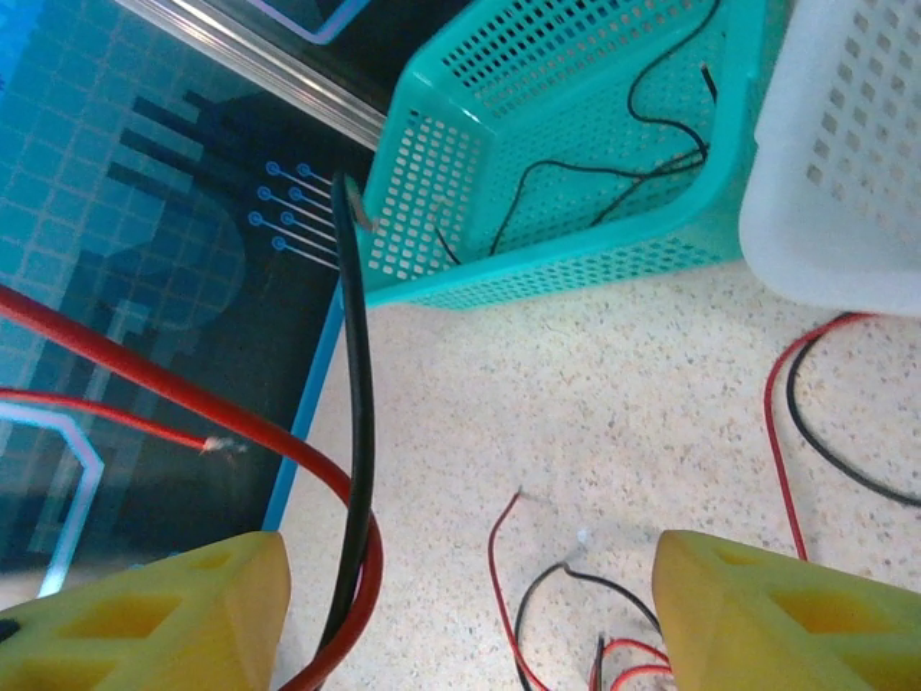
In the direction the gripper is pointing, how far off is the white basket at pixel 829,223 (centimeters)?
Around 13.8 cm forward.
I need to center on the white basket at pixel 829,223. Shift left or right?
Looks like right.
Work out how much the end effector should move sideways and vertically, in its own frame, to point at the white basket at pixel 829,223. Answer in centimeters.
Shift 13.3 cm right and 2.3 cm up.
